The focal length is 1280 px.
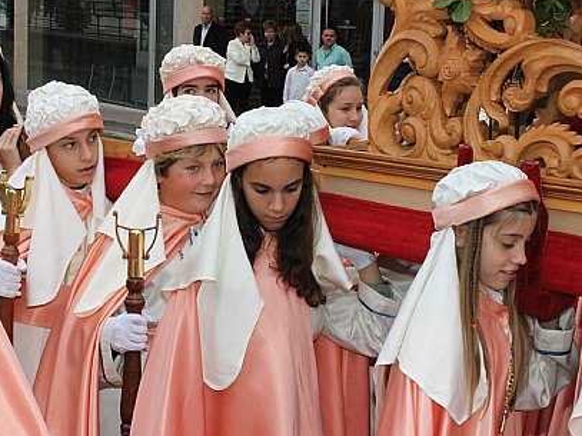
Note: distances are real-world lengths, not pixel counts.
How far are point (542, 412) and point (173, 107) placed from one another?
1692mm

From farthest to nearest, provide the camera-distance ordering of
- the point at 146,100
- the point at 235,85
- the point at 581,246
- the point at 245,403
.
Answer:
1. the point at 146,100
2. the point at 235,85
3. the point at 245,403
4. the point at 581,246

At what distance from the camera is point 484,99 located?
365 cm

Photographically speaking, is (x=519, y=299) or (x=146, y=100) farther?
(x=146, y=100)

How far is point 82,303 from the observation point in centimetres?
439

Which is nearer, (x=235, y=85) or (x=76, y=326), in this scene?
(x=76, y=326)

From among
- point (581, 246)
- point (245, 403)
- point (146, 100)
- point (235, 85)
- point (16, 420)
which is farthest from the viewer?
point (146, 100)

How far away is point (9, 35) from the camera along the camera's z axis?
2580cm

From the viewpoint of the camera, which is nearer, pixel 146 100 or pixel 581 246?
pixel 581 246

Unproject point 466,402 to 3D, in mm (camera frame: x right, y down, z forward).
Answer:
(489, 513, 3561)

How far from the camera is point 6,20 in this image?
2586 cm

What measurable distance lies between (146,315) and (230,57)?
12663mm

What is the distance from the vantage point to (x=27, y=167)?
16.2 ft

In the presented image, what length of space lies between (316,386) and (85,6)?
1970cm

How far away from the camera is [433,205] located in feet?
11.7

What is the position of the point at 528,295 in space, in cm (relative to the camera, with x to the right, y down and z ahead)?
(68, 22, 366)

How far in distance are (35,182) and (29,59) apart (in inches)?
810

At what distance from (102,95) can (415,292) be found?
19.3m

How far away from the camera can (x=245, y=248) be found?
414 centimetres

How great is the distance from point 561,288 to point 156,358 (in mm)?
1399

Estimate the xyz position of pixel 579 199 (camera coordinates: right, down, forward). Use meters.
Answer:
(0.77, -0.05, 3.43)

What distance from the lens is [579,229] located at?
3468mm

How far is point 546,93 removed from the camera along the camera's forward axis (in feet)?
11.9
